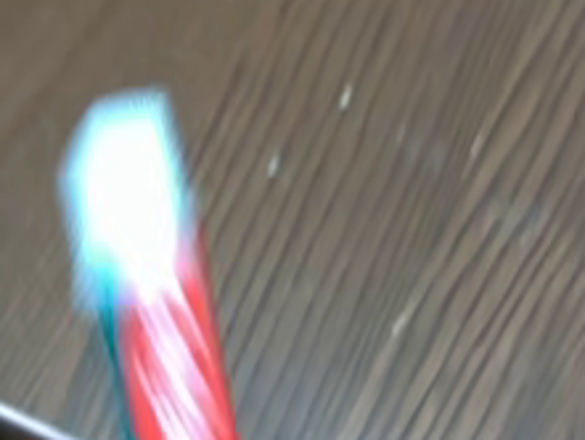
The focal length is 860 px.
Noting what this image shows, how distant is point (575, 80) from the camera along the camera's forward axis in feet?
1.32

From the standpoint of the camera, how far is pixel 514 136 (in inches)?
15.38

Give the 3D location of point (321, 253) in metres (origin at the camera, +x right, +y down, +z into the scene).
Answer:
(0.011, 0.014, 0.369)

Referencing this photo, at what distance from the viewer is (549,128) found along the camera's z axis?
39.2cm

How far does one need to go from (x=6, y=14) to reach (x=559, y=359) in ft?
1.08

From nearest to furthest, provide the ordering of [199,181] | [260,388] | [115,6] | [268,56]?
[260,388]
[199,181]
[268,56]
[115,6]

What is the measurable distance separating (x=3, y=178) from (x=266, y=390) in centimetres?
17.0

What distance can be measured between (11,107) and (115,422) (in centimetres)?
18.2

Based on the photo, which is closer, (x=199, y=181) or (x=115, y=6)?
(x=199, y=181)

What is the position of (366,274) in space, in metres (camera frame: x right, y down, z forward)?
(0.029, 0.023, 0.361)

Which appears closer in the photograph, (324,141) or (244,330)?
(244,330)

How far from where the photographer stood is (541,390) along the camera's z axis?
0.33m

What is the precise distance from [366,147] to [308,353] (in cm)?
10.2

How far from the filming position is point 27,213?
39.3 cm

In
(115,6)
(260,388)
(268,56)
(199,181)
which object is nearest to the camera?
(260,388)

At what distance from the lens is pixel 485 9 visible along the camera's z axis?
0.43 m

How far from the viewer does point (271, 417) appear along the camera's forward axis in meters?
0.33

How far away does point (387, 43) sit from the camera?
42.5cm

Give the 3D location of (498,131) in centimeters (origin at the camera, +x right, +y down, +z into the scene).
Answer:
(8.6, -3.7, 39.3)

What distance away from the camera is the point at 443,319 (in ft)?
1.14

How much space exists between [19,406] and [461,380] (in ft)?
0.58
